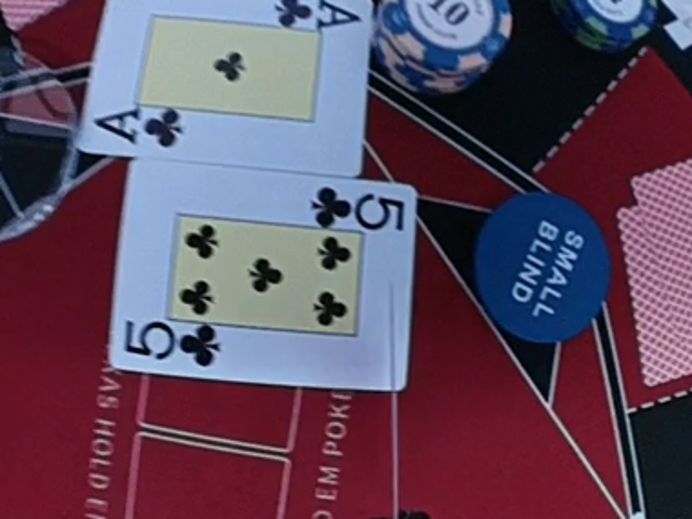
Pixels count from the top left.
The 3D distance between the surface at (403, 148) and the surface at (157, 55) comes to 0.084 metres.
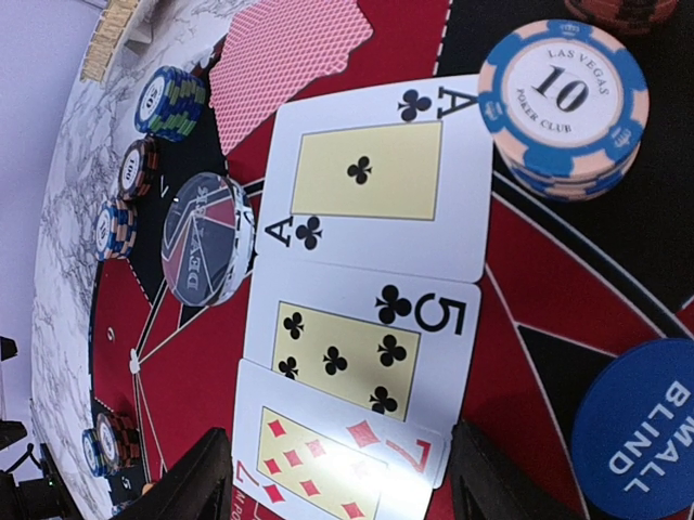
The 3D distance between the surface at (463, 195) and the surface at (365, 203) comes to 0.032 metres.
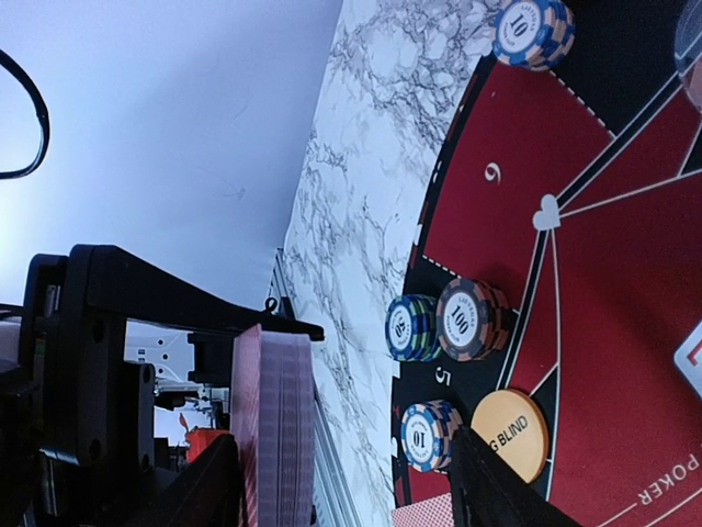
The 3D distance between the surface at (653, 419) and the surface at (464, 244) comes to 0.132 metres.
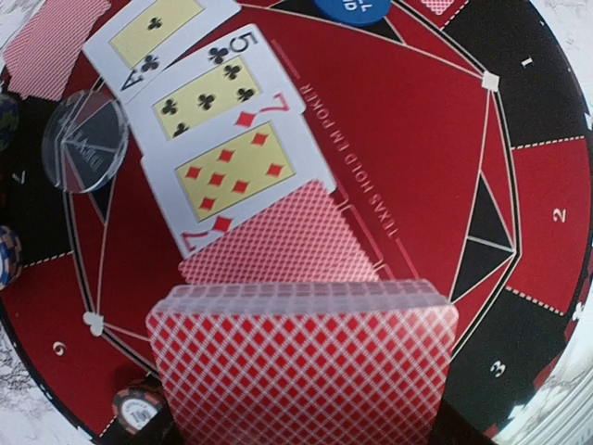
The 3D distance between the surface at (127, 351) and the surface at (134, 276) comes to 0.050 metres.
